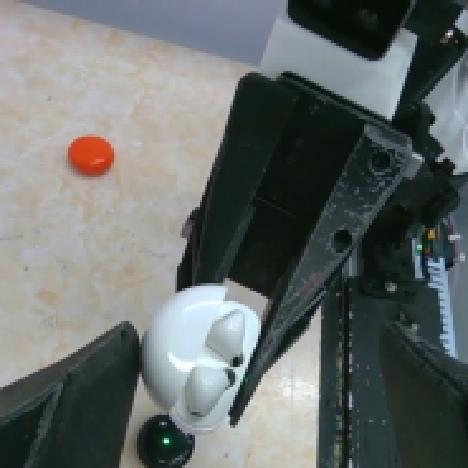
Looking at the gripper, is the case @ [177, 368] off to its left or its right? left
